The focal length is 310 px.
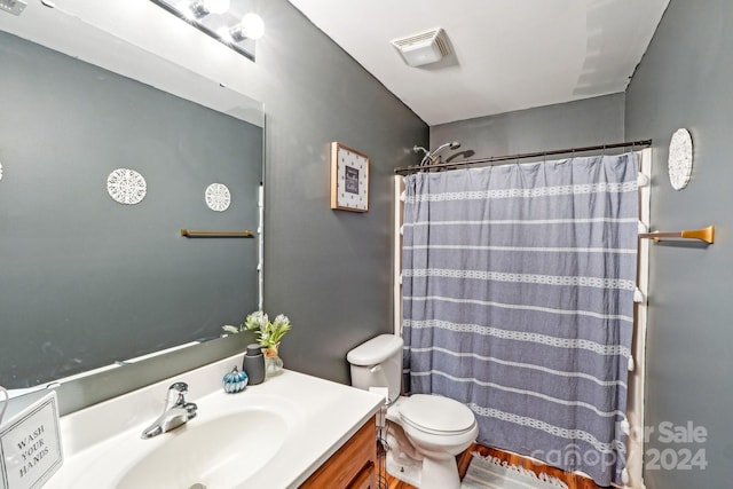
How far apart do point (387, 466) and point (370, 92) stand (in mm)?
2318

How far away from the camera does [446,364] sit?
7.15ft

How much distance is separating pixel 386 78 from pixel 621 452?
2.62m

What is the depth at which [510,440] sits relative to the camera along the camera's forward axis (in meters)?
1.98

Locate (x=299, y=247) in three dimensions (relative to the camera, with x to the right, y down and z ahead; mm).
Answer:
(-321, 16, 1489)

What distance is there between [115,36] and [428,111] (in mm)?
2211

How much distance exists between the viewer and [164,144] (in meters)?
0.97

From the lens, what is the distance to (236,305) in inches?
47.2

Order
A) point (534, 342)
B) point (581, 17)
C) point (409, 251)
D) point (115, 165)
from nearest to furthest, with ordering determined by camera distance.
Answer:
point (115, 165) → point (581, 17) → point (534, 342) → point (409, 251)

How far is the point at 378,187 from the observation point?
2164mm

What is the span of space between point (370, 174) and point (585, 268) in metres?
1.41

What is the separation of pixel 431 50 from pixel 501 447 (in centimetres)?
245

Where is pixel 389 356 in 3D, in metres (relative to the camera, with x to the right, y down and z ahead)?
(0.14, 0.69, 1.90)

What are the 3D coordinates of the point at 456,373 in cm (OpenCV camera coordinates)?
(62, 89, 213)

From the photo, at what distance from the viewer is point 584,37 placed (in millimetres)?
1653

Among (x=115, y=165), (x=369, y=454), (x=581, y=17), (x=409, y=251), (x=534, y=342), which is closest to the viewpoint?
(x=115, y=165)

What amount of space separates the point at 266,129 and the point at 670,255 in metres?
1.84

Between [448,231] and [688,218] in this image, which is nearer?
[688,218]

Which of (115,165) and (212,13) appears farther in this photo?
(212,13)

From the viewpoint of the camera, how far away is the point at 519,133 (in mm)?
2592

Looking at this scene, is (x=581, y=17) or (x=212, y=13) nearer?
(x=212, y=13)

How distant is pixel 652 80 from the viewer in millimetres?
1603

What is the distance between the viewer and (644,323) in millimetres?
1671
